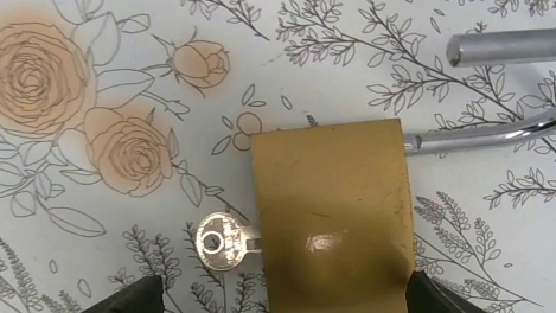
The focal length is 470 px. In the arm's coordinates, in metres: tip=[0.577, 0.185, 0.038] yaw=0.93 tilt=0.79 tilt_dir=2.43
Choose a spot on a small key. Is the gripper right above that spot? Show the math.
Small key: pixel (224, 238)
Going straight down, the gripper lands at: (285, 285)
Gap right in the image ≈ -0.019 m
Gap up in the image ≈ 0.014 m
Image right, in the arm's axes = (cos(yaw), sin(yaw)) = (cos(0.93), sin(0.93)) = (0.598, 0.802)
Image up, in the arm's axes = (-sin(yaw), cos(yaw)) = (-0.802, 0.598)
Move = gap right × image right + gap up × image up = -0.019 × (0.598, 0.802) + 0.014 × (-0.802, 0.598) = (-0.023, -0.007) m
Goal = tip + move = (0.577, 0.185) + (-0.023, -0.007) = (0.554, 0.178) m
Length of the move = √((-0.023)² + (-0.007)²) = 0.024 m
Lined up (within 0.02 m)? 0.024 ≥ 0.02, so no
